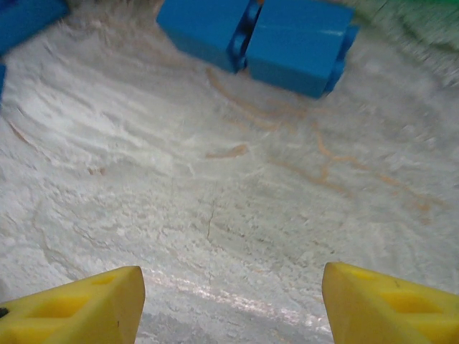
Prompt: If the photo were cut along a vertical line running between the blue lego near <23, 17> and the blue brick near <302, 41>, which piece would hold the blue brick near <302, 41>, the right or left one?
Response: right

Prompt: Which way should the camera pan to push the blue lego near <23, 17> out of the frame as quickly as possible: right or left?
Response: right

